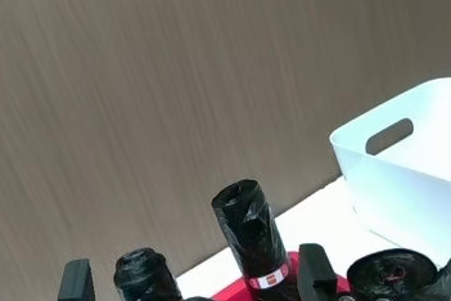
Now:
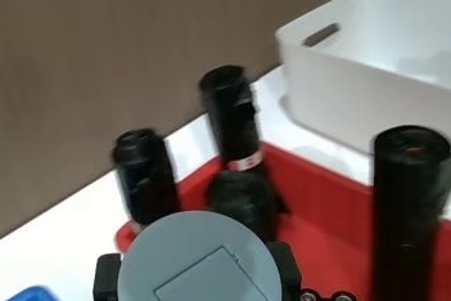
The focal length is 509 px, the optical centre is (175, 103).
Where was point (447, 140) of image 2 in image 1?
[436, 264]
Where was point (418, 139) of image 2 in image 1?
[400, 265]
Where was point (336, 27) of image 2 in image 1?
[410, 123]
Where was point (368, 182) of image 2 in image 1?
hidden
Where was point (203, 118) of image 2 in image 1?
hidden
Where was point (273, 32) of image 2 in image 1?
hidden
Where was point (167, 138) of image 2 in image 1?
hidden
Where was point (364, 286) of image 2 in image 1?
out of view
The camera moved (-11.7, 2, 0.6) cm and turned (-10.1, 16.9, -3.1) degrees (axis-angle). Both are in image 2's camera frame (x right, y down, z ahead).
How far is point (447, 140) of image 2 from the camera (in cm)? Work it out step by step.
In image 1: (436, 264)
Lens distortion: small
Without the rotation = (436, 264) rotated by (10.1, -16.9, 3.1) degrees = (255, 167)
Parallax in x = 255 - 447 = -192 px
Pixels from centre = 255 - 175 = 80 px
Depth = (focal length * move right - pixels from centre * move ahead) / parallax = (509 * (-11.7) - 80 * 0.6) / (-192) = (-5955.3 - 48) / (-192) = -6003.3 / (-192) = 31.3 cm
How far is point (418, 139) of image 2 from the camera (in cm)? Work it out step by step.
In image 1: (400, 265)
Lens distortion: small
Without the rotation = (400, 265) rotated by (10.1, -16.9, 3.1) degrees = (226, 168)
Parallax in x = 226 - 418 = -192 px
Pixels from centre = 226 - 175 = 51 px
Depth = (focal length * move right - pixels from centre * move ahead) / parallax = (509 * (-11.7) - 51 * 0.6) / (-192) = (-5955.3 - 30.6) / (-192) = -5985.9 / (-192) = 31.2 cm
